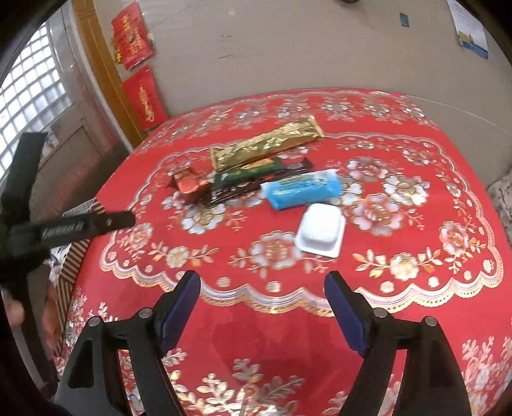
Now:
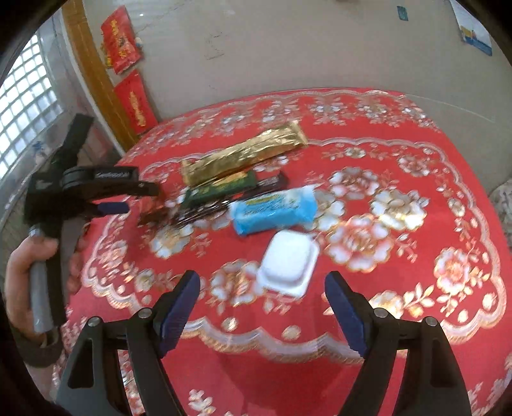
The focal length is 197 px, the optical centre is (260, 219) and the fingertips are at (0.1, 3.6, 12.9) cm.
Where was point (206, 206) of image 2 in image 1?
[238, 186]
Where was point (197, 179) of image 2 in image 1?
[225, 164]
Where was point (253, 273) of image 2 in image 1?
[291, 241]
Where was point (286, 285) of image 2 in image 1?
[323, 248]
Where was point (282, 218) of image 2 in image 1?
[313, 194]
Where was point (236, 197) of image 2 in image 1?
[266, 179]
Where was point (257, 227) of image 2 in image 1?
[292, 201]
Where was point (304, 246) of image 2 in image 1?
[336, 216]
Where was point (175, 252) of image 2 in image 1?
[209, 228]
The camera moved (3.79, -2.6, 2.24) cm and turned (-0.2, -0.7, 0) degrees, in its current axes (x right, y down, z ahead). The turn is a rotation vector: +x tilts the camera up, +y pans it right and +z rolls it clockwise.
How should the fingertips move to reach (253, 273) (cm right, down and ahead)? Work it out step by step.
Match in image 1: (291, 241)
Lens distortion: small
Without the rotation = (291, 241) rotated by (0.2, 0.7, 0) degrees = (293, 240)
Shift in x = 293 - 253 = 40 px
Pixels from centre = 293 - 260 = 33 px
Depth = (focal length * move right - pixels from centre * move ahead) / shift = (197 * 3.79 - 33 * 2.24) / 40 = (746.63 - 73.92) / 40 = 672.71 / 40 = 16.8 cm
Right of the camera = (x - centre x) * depth / focal length = (253 - 260) * 16.8 / 197 = -0.6 cm
Down from the camera = (y - centre y) * depth / focal length = (273 - 219) * 16.8 / 197 = 4.6 cm
From the fingertips = (right, down, depth) - fingertips = (-0.6, 4.6, 16.8) - (0.1, 3.6, 12.9) = (-0.7, 1.0, 3.9) cm
Is that point where the fingertips would close? no
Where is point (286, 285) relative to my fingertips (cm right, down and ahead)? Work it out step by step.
Match in image 1: (323, 248)
Lens distortion: small
Without the rotation = (323, 248) rotated by (0.2, 0.7, 0) degrees = (326, 247)
Shift in x = 326 - 286 = 40 px
Pixels from centre = 326 - 260 = 66 px
Depth = (focal length * move right - pixels from centre * move ahead) / shift = (197 * 3.79 - 66 * 2.24) / 40 = (746.63 - 147.84) / 40 = 598.79 / 40 = 15.0 cm
Right of the camera ~ 2.1 cm
Down from the camera ~ 5.2 cm
From the fingertips = (right, down, depth) - fingertips = (2.1, 5.2, 15.0) - (0.1, 3.6, 12.9) = (2.0, 1.6, 2.1) cm
Is that point where the fingertips would close? no
